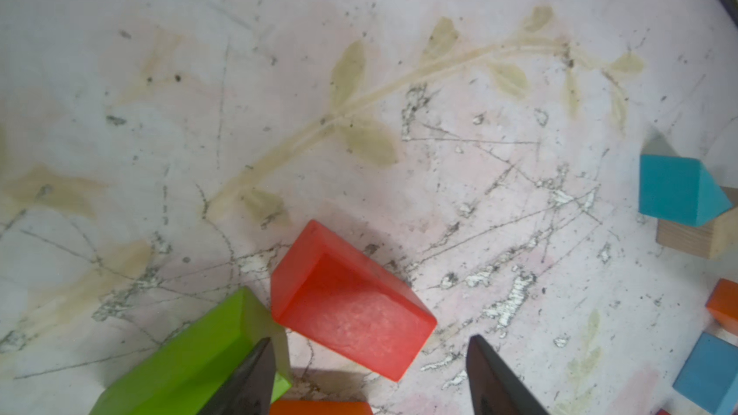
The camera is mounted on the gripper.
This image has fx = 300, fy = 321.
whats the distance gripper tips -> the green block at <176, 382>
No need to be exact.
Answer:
Approximately 6 cm.
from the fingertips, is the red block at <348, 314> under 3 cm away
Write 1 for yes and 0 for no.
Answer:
1
